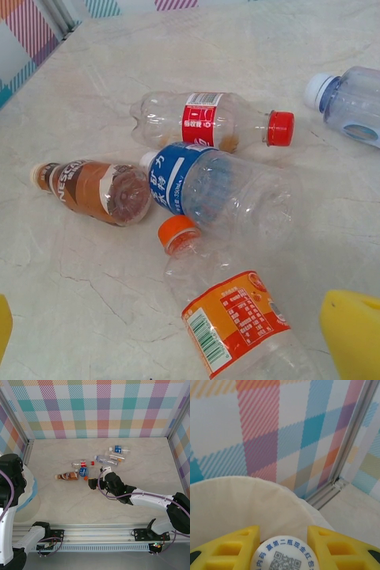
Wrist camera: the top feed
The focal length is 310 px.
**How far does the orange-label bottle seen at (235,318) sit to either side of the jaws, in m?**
right 0.042m

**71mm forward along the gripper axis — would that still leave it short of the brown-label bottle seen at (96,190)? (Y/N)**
Y

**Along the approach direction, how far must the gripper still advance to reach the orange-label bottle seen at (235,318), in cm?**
6.1cm

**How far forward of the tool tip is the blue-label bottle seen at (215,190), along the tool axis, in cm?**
13.6cm

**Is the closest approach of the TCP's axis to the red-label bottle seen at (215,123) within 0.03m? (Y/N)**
N

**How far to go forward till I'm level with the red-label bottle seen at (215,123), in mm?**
207mm

